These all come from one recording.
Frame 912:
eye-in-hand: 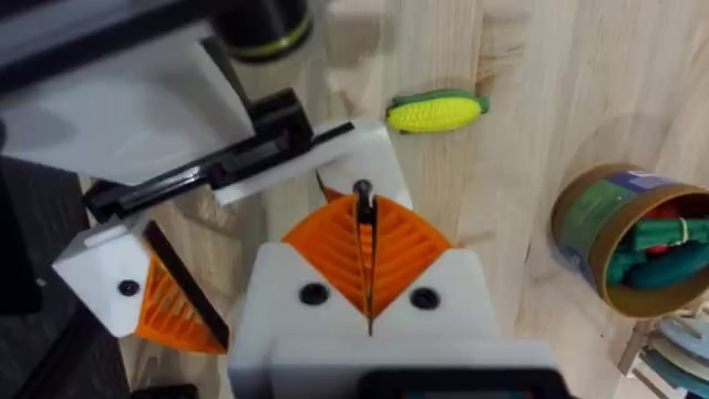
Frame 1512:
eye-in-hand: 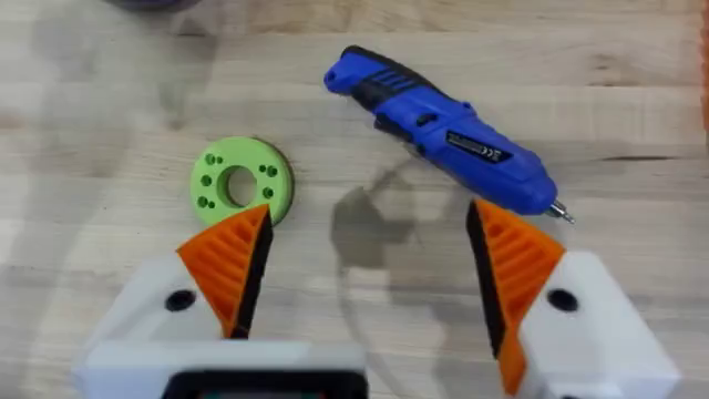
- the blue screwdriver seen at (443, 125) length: 22.4 centimeters
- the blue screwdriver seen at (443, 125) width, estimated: 5.2 centimeters
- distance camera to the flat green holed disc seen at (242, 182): 37.4 centimeters
